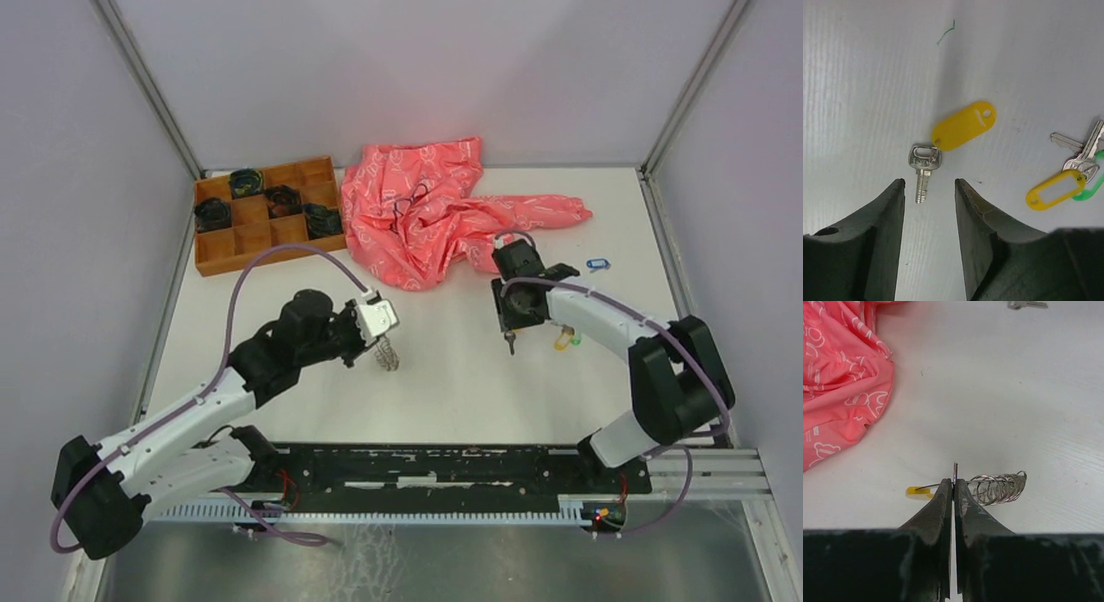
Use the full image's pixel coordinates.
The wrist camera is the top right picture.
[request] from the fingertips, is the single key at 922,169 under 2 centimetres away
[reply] No
